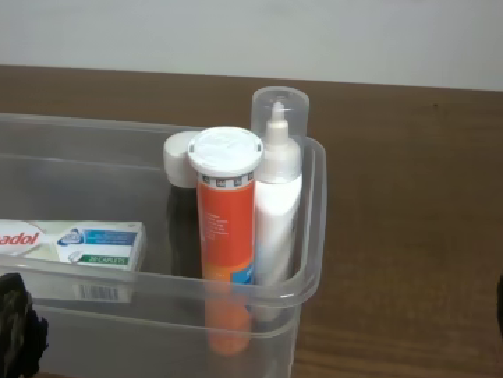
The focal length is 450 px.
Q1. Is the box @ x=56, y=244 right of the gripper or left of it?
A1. Left

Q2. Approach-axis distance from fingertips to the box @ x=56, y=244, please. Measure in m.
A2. 0.170 m

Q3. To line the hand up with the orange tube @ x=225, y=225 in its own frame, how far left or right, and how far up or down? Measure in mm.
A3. 10 mm to the left / 57 mm down

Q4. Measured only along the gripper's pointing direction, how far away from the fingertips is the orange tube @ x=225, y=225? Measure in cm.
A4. 10.4 cm

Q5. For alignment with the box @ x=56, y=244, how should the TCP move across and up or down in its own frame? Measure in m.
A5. 0.128 m to the left / 0.122 m down

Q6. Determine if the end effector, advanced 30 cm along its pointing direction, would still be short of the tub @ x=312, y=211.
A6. No

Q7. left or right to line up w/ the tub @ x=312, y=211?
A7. Right

